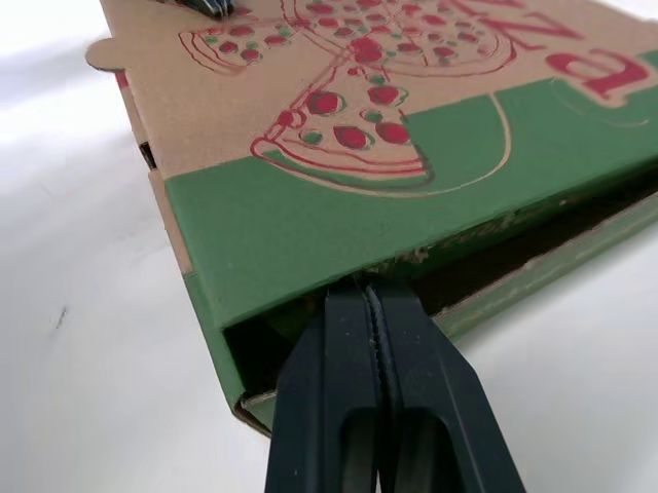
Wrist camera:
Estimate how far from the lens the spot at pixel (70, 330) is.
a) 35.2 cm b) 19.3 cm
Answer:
b)
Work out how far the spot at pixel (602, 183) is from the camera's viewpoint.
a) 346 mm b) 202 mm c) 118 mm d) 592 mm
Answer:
c)
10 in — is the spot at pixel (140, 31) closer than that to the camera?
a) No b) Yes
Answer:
b)
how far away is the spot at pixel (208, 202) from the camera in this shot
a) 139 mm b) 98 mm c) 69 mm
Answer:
b)
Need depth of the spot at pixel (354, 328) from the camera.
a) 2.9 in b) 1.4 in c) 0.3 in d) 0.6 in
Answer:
a)
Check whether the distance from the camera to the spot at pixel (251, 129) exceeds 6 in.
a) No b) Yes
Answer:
a)
